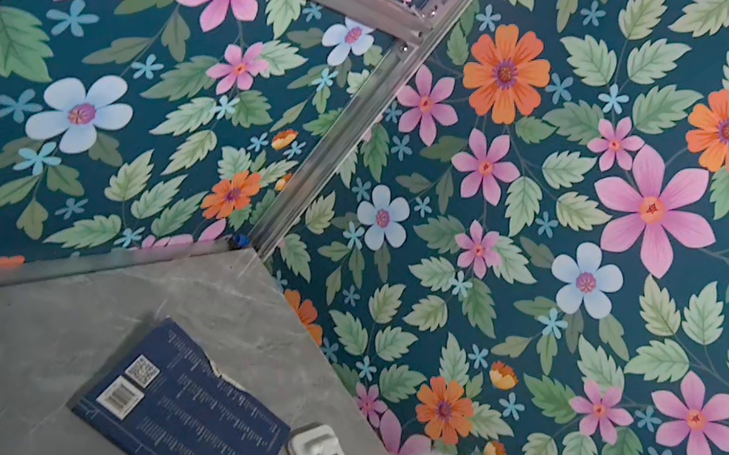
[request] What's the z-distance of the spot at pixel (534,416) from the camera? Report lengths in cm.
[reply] 74.0 cm.
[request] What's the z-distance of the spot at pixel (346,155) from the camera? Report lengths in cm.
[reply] 86.5 cm.
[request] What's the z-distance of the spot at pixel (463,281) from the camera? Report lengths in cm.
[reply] 78.2 cm.
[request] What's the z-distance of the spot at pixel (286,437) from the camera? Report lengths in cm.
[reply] 72.0 cm.
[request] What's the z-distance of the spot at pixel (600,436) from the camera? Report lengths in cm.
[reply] 69.0 cm.
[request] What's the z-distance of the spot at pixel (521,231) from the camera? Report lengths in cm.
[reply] 72.3 cm.
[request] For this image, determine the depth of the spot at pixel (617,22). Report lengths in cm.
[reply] 62.2 cm.
